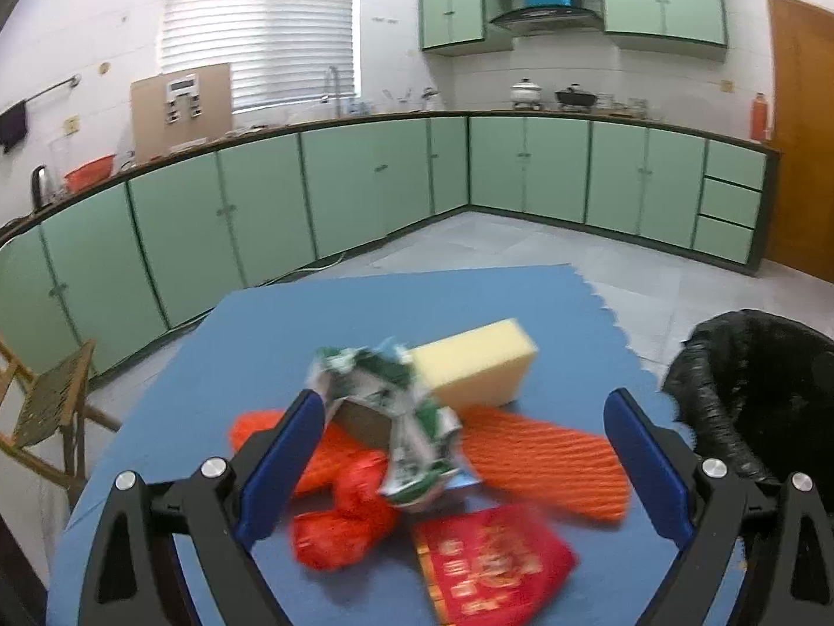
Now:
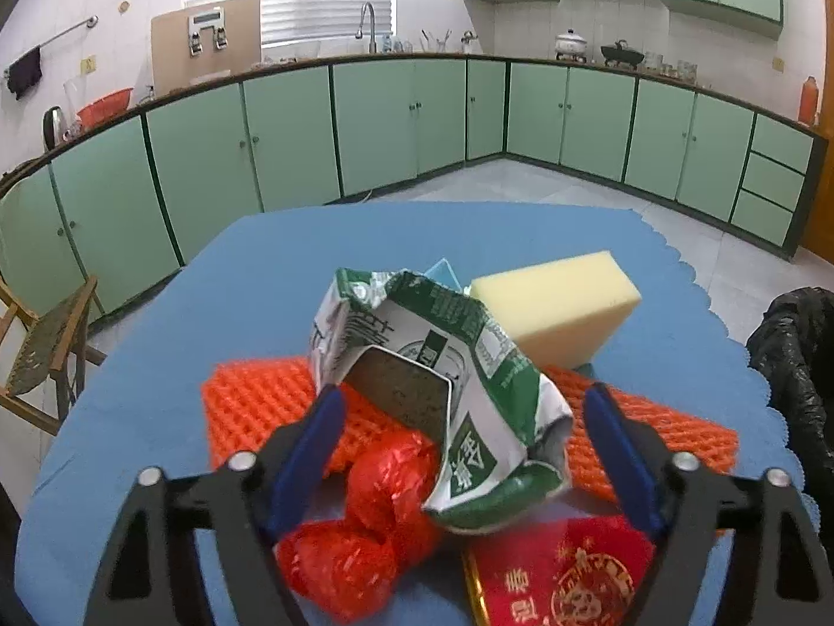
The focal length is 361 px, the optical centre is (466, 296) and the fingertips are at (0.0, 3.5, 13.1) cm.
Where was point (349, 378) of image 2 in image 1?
[334, 419]
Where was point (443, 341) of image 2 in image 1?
[391, 392]
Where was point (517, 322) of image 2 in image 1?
[441, 376]
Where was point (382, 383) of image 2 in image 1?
[356, 422]
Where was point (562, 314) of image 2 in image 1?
[472, 368]
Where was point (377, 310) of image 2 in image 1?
[348, 374]
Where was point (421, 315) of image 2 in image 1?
[376, 376]
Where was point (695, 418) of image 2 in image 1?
[593, 436]
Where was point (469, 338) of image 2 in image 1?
[406, 389]
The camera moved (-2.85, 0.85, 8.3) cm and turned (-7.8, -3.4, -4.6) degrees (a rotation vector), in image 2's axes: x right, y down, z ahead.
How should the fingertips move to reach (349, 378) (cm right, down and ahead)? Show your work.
Match in image 1: (334, 419)
Lens distortion: too large to triangulate
Depth ≈ 15.4 cm
Right of the camera ≈ -5.3 cm
Down from the camera ≈ 3.7 cm
Offset = (right, down, depth) - fingertips = (-5.3, 3.7, 15.4) - (0.0, 3.5, 13.1) = (-5.3, 0.2, 2.3) cm
If I closed now, would that point be between the fingertips? no
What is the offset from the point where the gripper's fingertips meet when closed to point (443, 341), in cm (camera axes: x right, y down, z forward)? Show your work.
Match in image 1: (391, 392)
Lens distortion: too large to triangulate
Depth ≈ 14.1 cm
Right of the camera = (x - centre x) * depth / focal length = (443 - 466) * 14.1 / 361 = -0.9 cm
Down from the camera = (y - centre y) * depth / focal length = (341 - 296) * 14.1 / 361 = 1.8 cm
Offset = (right, down, depth) - fingertips = (-0.9, 1.8, 14.1) - (0.0, 3.5, 13.1) = (-0.9, -1.7, 1.0) cm
If I closed now, would that point be between the fingertips? maybe
